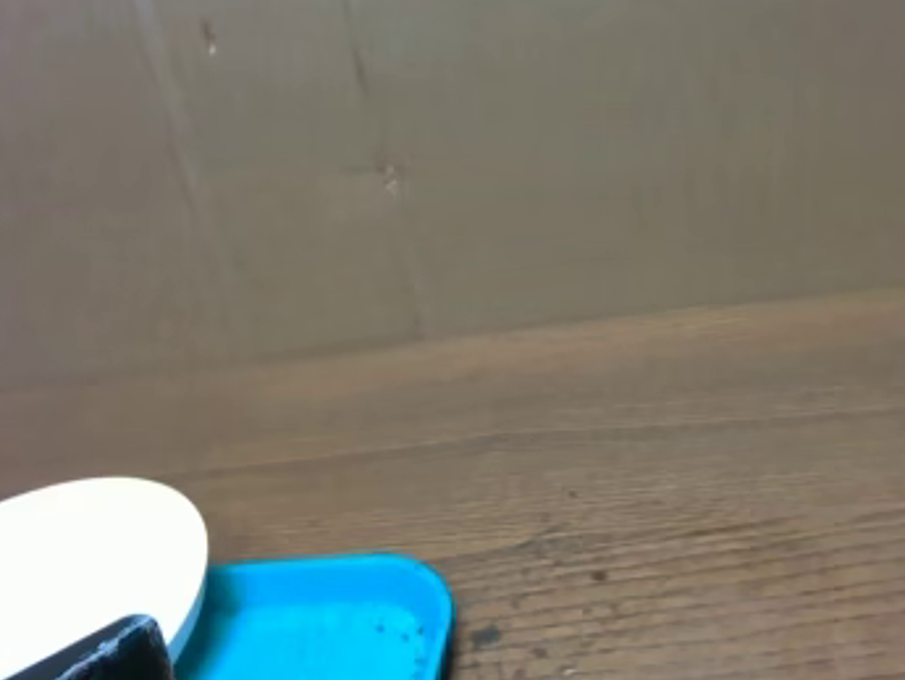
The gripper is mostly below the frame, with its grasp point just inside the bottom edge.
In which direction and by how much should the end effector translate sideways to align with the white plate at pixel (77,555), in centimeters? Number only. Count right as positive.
-24.7

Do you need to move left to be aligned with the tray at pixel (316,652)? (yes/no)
yes

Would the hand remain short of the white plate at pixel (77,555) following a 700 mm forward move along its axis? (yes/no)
no

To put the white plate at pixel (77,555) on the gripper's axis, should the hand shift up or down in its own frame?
down

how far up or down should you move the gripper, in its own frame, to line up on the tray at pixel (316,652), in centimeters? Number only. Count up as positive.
-19.3

